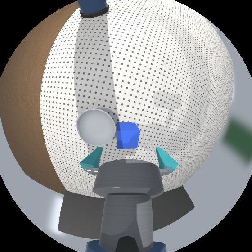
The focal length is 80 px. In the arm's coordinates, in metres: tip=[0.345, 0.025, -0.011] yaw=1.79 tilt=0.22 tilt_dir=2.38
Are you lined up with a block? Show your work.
Block: pixel (127, 135)
Where the gripper would land: (126, 136)
Offset right in the picture ≈ 0.004 m
Offset up in the picture ≈ 0.002 m
Picture right, in the arm's axes = (cos(yaw), sin(yaw)) = (cos(1.79), sin(1.79)) = (-0.217, 0.976)
Picture up, in the arm's axes = (-sin(yaw), cos(yaw)) = (-0.976, -0.217)
Move = offset right × picture right + offset up × picture up = 0.004 × (-0.217, 0.976) + 0.002 × (-0.976, -0.217) = (-0.003, 0.003) m
New position = tip + move = (0.345, 0.025) + (-0.003, 0.003) = (0.342, 0.028) m
Length of the move = √((-0.003)² + 0.003²) = 0.004 m
Lined up (within 0.02 m)? 0.004 < 0.02, so yes
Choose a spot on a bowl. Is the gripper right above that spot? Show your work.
Bowl: pixel (95, 127)
Where the gripper would land: (126, 136)
Offset right in the picture ≈ -0.075 m
Offset up in the picture ≈ 0.007 m
Picture right, in the arm's axes = (cos(yaw), sin(yaw)) = (cos(1.79), sin(1.79)) = (-0.217, 0.976)
Picture up, in the arm's axes = (-sin(yaw), cos(yaw)) = (-0.976, -0.217)
Move = offset right × picture right + offset up × picture up = -0.075 × (-0.217, 0.976) + 0.007 × (-0.976, -0.217) = (0.009, -0.075) m
New position = tip + move = (0.345, 0.025) + (0.009, -0.075) = (0.354, -0.050) m
Length of the move = √(0.009² + (-0.075)²) = 0.076 m
Lined up (within 0.02 m)? 0.076 ≥ 0.02, so no
